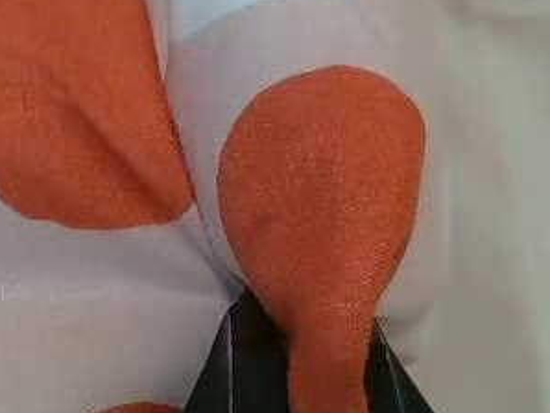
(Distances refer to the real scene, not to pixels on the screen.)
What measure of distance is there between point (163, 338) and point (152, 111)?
0.032 m

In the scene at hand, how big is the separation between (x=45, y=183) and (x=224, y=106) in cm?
2.7

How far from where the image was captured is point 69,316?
9.7cm

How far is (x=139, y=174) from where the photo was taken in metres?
0.103

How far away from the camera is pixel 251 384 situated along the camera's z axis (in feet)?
0.243

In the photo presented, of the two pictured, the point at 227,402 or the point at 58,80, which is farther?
the point at 58,80

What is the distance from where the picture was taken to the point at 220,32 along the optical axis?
0.104 metres

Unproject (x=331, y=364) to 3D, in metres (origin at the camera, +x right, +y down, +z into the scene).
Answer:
(0.005, 0.015, 0.072)

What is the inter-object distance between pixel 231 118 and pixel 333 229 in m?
0.025

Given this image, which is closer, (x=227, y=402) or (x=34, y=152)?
(x=227, y=402)

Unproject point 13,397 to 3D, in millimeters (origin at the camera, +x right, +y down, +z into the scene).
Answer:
(-33, 24, 91)

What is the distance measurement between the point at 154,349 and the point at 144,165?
25 millimetres

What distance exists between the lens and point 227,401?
73 millimetres

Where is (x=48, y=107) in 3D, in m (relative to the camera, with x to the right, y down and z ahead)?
(-0.032, -0.014, 0.104)

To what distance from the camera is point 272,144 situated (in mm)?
88

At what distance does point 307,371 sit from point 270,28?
4.9cm

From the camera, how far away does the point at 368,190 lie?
0.081m

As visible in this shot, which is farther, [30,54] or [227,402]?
[30,54]

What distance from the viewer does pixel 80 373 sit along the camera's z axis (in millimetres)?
94

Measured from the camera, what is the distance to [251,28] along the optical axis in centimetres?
10.2

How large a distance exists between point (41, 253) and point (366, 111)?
47 millimetres
